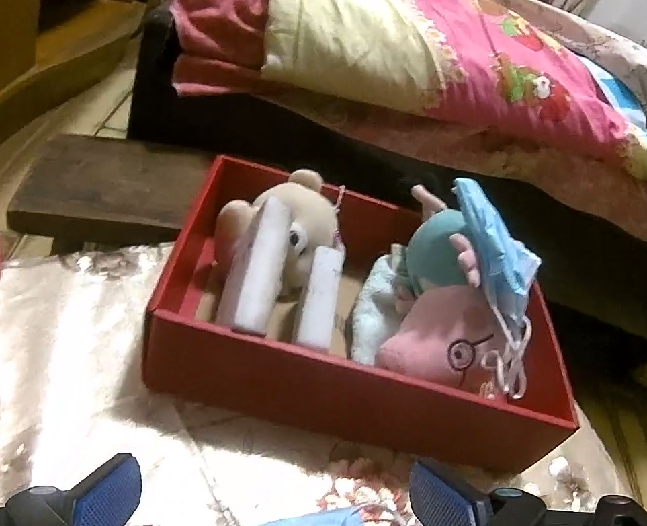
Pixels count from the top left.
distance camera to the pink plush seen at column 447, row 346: 32 centimeters
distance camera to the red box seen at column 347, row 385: 28 centimeters
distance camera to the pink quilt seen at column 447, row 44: 50 centimeters
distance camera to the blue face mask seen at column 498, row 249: 31 centimeters
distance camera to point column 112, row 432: 26 centimeters
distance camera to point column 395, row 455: 32 centimeters
